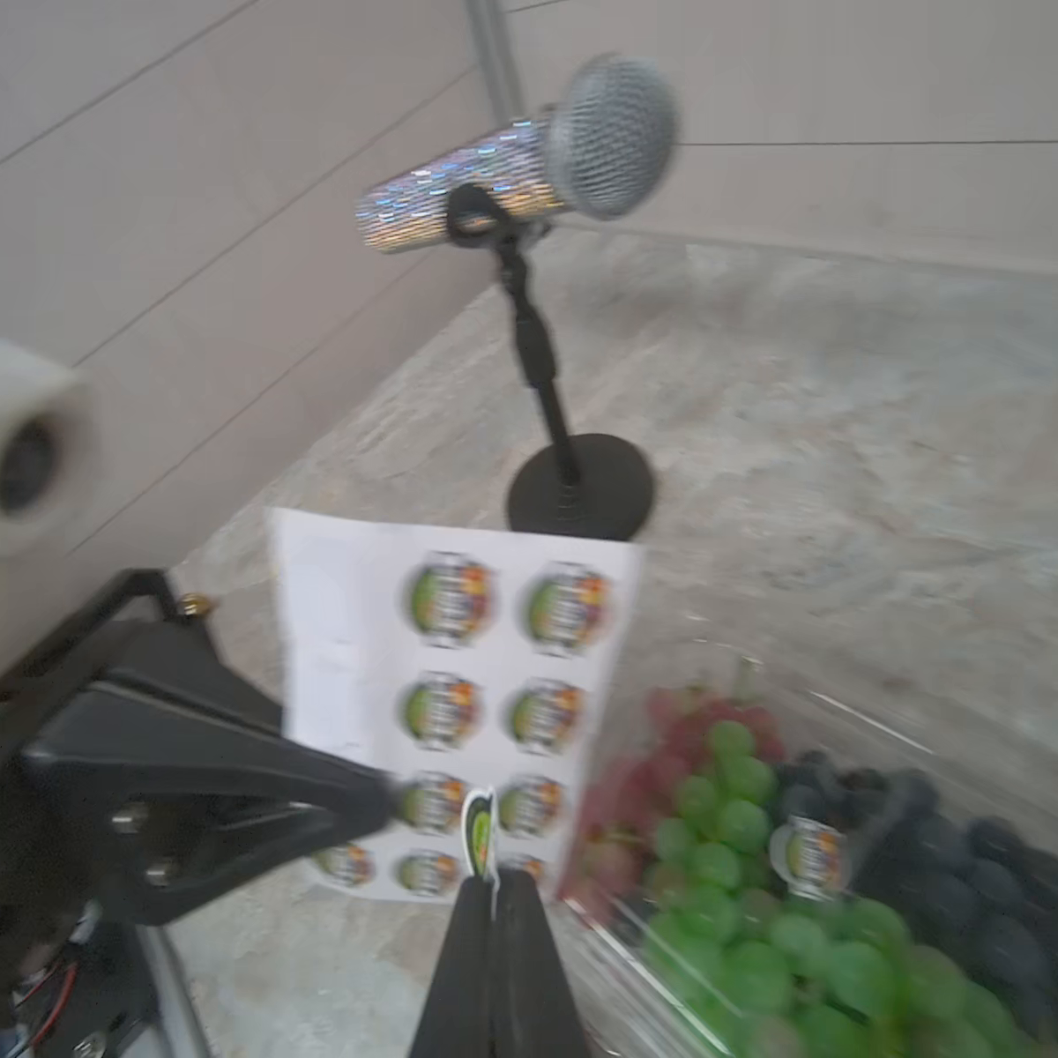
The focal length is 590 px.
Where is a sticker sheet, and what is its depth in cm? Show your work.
Position in the image: (454, 633)
Edge pixels: (286, 699), (597, 729)
Span in the image = √((597 − 286)² + (729 − 699)²) = 312 px
Physical span ≈ 7.7 cm
Depth = focal length × physical span / span in the image = 590 × 7.7 / 312 = 14.6 cm
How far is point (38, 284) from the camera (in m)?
0.501
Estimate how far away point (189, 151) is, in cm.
52.5
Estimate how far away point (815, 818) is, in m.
0.236
